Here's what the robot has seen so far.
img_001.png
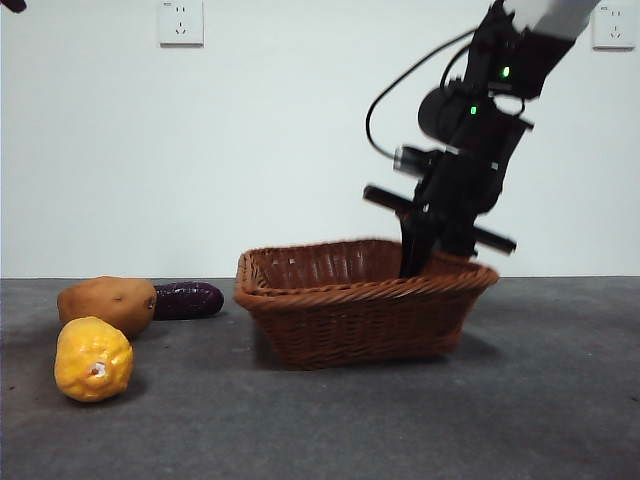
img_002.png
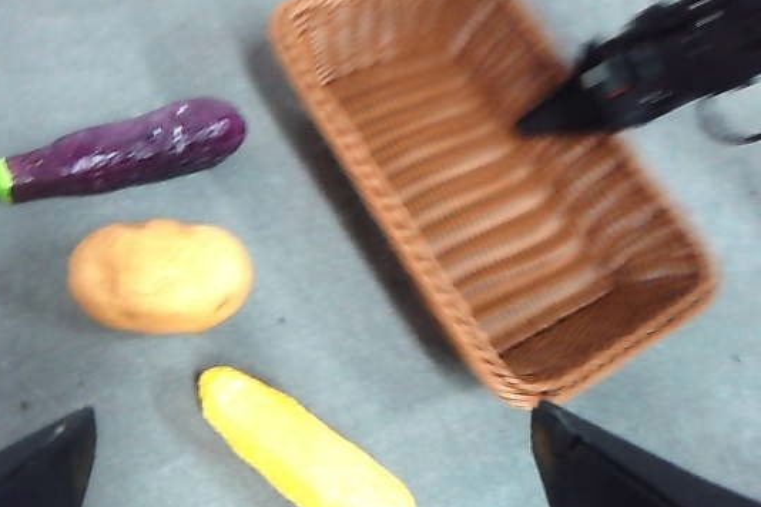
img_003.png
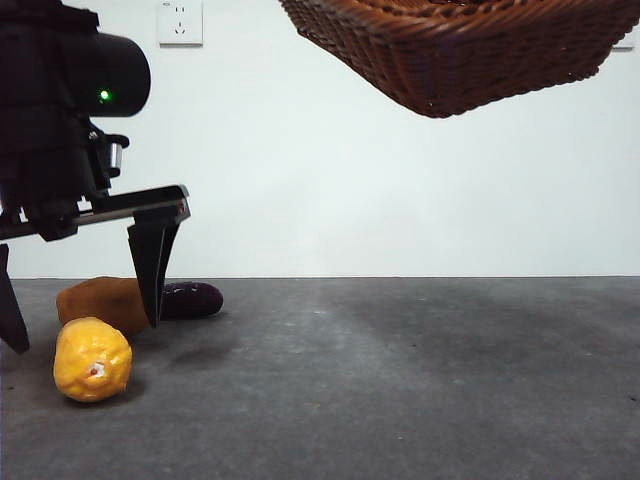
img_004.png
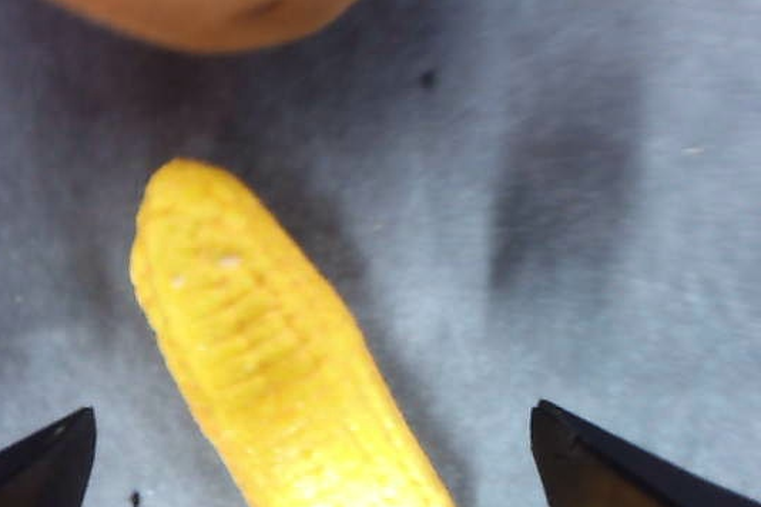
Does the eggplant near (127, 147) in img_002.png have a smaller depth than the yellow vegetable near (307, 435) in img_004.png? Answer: No.
